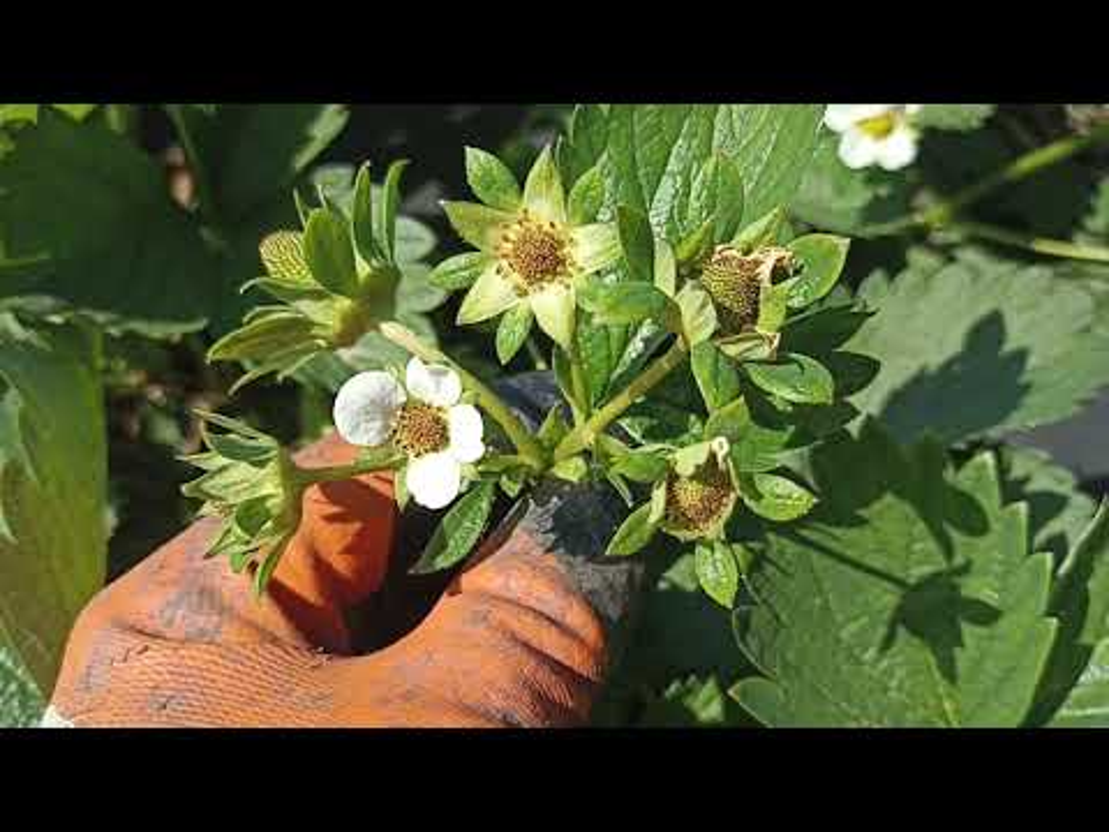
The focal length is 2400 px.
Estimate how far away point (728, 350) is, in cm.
44.8
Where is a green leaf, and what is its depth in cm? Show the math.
Position in the image: (897, 597)
Endpoints: (733, 689), (1026, 530)
Size in the image = sqrt((1026 - 733)^2 + (689 - 530)^2) = 333 px
Actual size ≈ 7.5 cm
Distance from the camera = focal length * actual size / size in the image = 2400 * 7.5 / 333 = 54.1 cm
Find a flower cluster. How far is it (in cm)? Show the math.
Position in the image: (585, 322)
Endpoints: (197, 461), (835, 322)
Size in the image = sqrt((835 - 197)^2 + (461 - 322)^2) = 653 px
Actual size ≈ 12.5 cm
Distance from the camera = focal length * actual size / size in the image = 2400 * 12.5 / 653 = 45.9 cm
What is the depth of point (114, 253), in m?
0.620
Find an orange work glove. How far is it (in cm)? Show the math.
Position in the image: (306, 632)
Endpoints: (65, 655), (634, 595)
Size in the image = sqrt((634 - 65)^2 + (655 - 595)^2) = 572 px
Actual size ≈ 11.4 cm
Distance from the camera = focal length * actual size / size in the image = 2400 * 11.4 / 572 = 47.8 cm
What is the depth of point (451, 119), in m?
0.708
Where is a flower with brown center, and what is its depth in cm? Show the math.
Position in the image: (527, 250)
Endpoints: (500, 162), (560, 345)
Size in the image = sqrt((560 - 500)^2 + (345 - 162)^2) = 193 px
Actual size ≈ 3.7 cm
Distance from the camera = focal length * actual size / size in the image = 2400 * 3.7 / 193 = 46.0 cm
